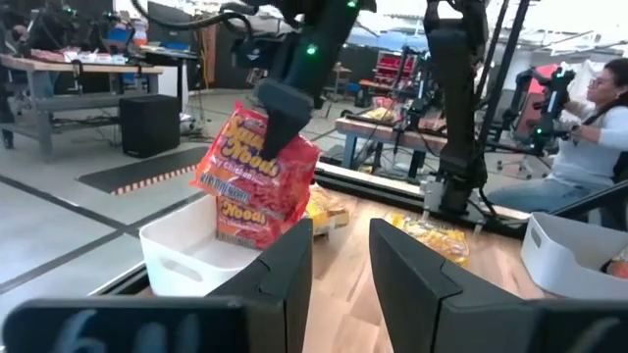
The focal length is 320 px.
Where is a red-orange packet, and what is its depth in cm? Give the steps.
Pixel: (265, 184)
Edges: (214, 142), (308, 192)
Apparent span = √((308 − 214)² + (192 − 142)²) = 106 px
Physical span ≈ 13.9 cm
Distance from the camera = focal length × physical span / apparent span = 320 × 13.9 / 106 = 42.0 cm
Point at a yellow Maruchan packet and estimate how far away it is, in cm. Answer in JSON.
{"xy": [445, 240], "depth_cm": 54.1}
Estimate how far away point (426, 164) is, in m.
3.340
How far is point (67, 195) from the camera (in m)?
2.319
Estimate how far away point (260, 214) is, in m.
0.446
